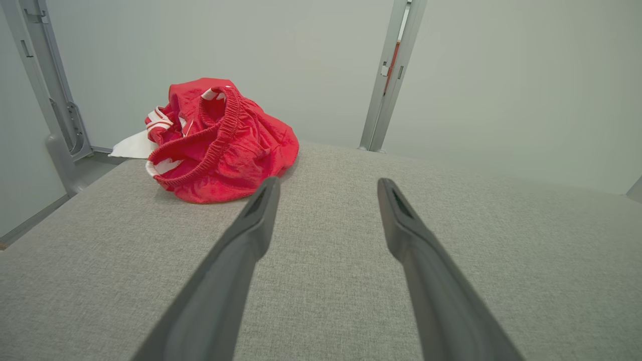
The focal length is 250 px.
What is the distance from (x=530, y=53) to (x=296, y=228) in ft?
2.593

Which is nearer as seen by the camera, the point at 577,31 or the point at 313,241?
the point at 313,241

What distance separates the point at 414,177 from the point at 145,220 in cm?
37.2

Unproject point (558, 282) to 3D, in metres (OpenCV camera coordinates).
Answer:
(0.259, 0.120, 0.253)

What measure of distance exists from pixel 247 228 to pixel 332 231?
0.202m

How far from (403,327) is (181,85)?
43.3 centimetres

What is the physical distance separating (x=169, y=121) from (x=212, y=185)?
6.54 inches

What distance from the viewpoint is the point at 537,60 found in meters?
0.639

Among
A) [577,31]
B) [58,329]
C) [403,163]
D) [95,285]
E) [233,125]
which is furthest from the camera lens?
[577,31]

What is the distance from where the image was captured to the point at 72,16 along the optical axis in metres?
0.651

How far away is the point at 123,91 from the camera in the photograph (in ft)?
2.483

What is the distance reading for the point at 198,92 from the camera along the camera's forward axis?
14.83 inches

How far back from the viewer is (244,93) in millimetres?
739

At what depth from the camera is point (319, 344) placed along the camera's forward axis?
7.10 inches

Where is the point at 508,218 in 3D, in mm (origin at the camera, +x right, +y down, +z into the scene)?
(265, 65, 338)

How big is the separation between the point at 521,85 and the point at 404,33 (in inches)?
14.61

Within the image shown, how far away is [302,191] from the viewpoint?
1.063 ft

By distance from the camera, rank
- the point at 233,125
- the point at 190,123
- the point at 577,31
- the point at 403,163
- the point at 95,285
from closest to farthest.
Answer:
the point at 95,285 → the point at 233,125 → the point at 190,123 → the point at 403,163 → the point at 577,31

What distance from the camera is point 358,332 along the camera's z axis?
0.191 meters

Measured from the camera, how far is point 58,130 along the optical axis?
0.583 metres

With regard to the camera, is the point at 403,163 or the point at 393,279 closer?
the point at 393,279

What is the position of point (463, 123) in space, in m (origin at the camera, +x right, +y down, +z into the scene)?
(0.436, -0.150, 0.740)
